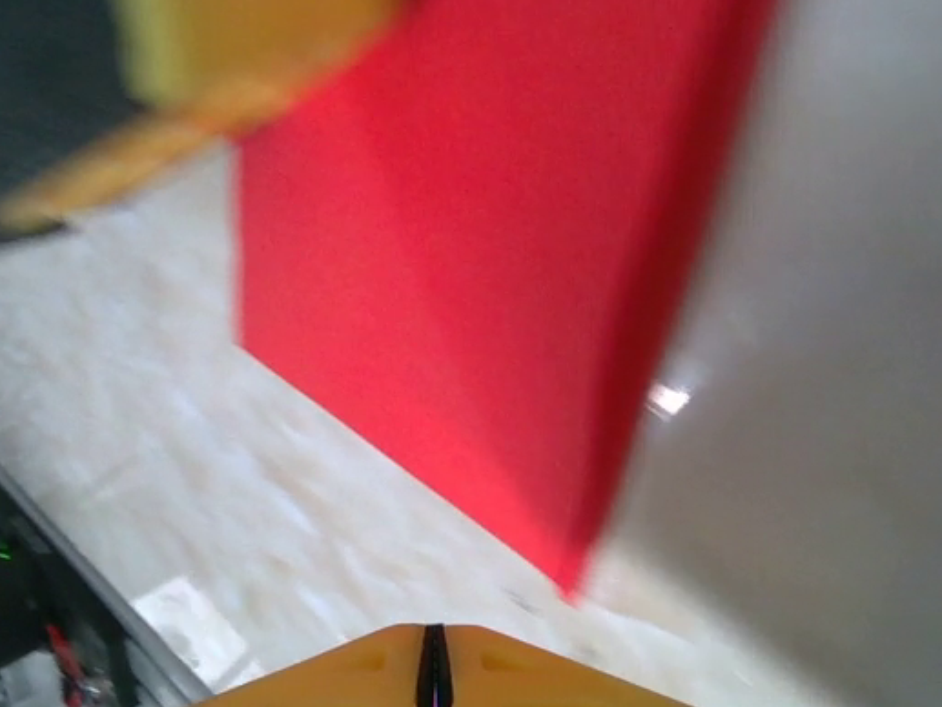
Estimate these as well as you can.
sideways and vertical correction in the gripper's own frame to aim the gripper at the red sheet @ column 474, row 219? 0.6 centimetres to the right / 4.9 centimetres up
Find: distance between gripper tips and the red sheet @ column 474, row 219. 6.1 centimetres
